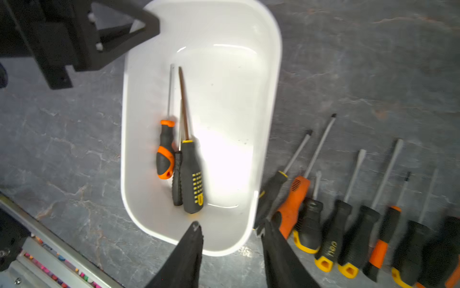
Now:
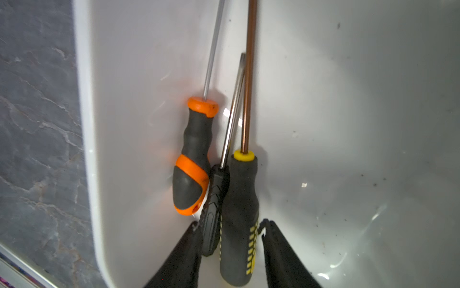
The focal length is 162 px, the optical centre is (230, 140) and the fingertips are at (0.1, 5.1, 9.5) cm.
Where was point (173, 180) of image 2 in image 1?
[156, 161]
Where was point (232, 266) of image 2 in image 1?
[187, 199]
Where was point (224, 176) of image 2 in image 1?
[180, 153]
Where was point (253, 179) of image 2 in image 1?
[193, 150]
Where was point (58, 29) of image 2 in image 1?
[101, 103]
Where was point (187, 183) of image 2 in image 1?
[163, 159]
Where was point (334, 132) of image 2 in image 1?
[224, 124]
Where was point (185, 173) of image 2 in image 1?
[161, 153]
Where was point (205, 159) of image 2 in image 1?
[171, 147]
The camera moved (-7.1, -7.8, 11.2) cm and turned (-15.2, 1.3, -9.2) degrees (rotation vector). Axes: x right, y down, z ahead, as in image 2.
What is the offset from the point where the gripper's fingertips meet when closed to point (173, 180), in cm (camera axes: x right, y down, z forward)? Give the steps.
In image 1: (156, 161)
Lens distortion: small
With the camera's turn undone = (156, 161) rotated by (15.2, -1.3, 9.2) degrees = (152, 105)
Shift in y = 105 - 180 = -75 px
Pixels from centre = 105 - 140 = -35 px
Depth = (focal length * move down - pixels from centre * move ahead) / shift = (162 * (-7.8) - (-35) * 11.2) / (-75) = (-1263.6 - (-392)) / (-75) = -871.6 / (-75) = 11.6 cm
Right of the camera ≈ -4.1 cm
Down from the camera ≈ 2.7 cm
Offset = (right, down, depth) - fingertips = (-4.1, 2.7, 11.6) - (0.1, 5.1, 9.5) = (-4.2, -2.4, 2.1) cm
Between the fingers? no
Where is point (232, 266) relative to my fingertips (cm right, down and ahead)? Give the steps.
In image 1: (187, 199)
Lens distortion: small
With the camera's turn undone = (187, 199) rotated by (15.2, -1.3, 9.2) degrees = (180, 147)
Shift in y = 147 - 266 = -119 px
Pixels from centre = 147 - 140 = 7 px
Depth = (focal length * move down - pixels from centre * move ahead) / shift = (162 * (-7.8) - 7 * 11.2) / (-119) = (-1263.6 - 78.4) / (-119) = -1342 / (-119) = 11.3 cm
Right of the camera ≈ 0.1 cm
Down from the camera ≈ 8.2 cm
Offset = (right, down, depth) - fingertips = (0.1, 8.2, 11.3) - (0.1, 5.1, 9.5) = (0.0, 3.1, 1.8) cm
Between the fingers? no
